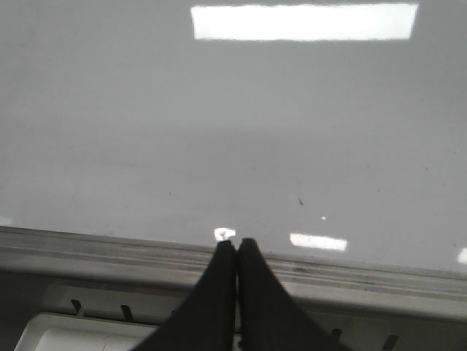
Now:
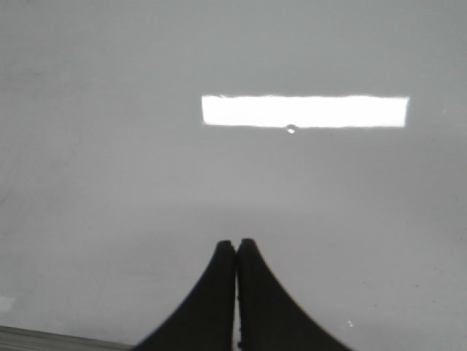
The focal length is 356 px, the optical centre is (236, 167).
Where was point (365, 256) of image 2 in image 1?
[371, 141]
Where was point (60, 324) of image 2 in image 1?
[37, 219]
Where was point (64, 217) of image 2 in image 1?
[28, 106]
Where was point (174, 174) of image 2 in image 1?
[152, 53]
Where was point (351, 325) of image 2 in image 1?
[352, 213]
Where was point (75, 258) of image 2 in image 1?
[46, 151]
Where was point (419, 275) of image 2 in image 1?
[430, 159]
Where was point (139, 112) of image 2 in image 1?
out of view
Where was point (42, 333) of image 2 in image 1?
[18, 228]
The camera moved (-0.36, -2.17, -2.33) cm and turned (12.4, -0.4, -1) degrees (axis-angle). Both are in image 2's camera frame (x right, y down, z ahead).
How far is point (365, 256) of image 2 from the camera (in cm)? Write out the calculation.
Match in image 1: (371, 141)
Lens distortion: small
Corrected for the turn = (371, 141) rotated by (-12.4, 0.4, 1) degrees = (375, 221)
Disparity in y = 221 - 256 = -35 px
Pixels from centre = 221 - 167 = 54 px
Depth = (focal length * move down - pixels from centre * move ahead) / disparity = (356 * (-2.17) - 54 * (-2.33)) / (-35) = (-772.52 - (-125.82)) / (-35) = -646.7 / (-35) = 18.5 cm
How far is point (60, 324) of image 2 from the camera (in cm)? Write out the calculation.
Match in image 1: (37, 219)
Lens distortion: small
Corrected for the turn = (37, 219) rotated by (-12.4, 0.4, 1) degrees = (28, 297)
Disparity in x = 28 - 60 = -32 px
Pixels from centre = 28 - 236 = -208 px
Depth = (focal length * move right - pixels from centre * move ahead) / disparity = (356 * (-0.36) - (-208) * (-2.33)) / (-32) = (-128.16 - 484.64) / (-32) = -612.8 / (-32) = 19.1 cm
